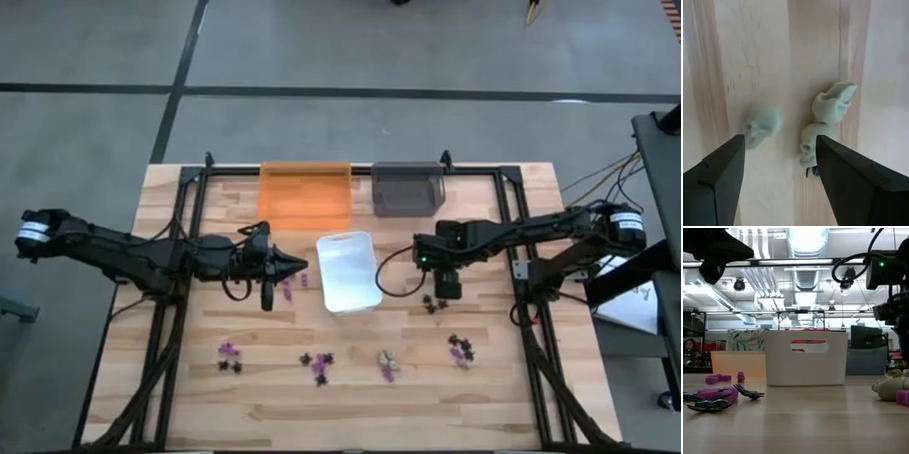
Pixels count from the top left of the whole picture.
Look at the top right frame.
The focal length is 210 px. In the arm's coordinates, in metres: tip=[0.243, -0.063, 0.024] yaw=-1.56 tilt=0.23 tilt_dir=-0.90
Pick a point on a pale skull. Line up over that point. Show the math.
Pale skull: pixel (761, 127)
Going straight down, the gripper lands at: (774, 132)
Gap right in the picture ≈ -0.008 m
Gap up in the picture ≈ 0.004 m
Picture right, in the arm's axes = (cos(yaw), sin(yaw)) = (cos(-1.56), sin(-1.56)) = (0.011, -1.000)
Picture up, in the arm's axes = (-sin(yaw), cos(yaw)) = (1.000, 0.011)
Move = gap right × picture right + gap up × picture up = -0.008 × (0.011, -1.000) + 0.004 × (1.000, 0.011) = (0.004, 0.008) m
Goal = tip + move = (0.243, -0.063) + (0.004, 0.008) = (0.247, -0.055) m
Length of the move = √(0.004² + 0.008²) = 0.009 m
Lined up already (within 0.02 m)? 0.009 < 0.02, so yes
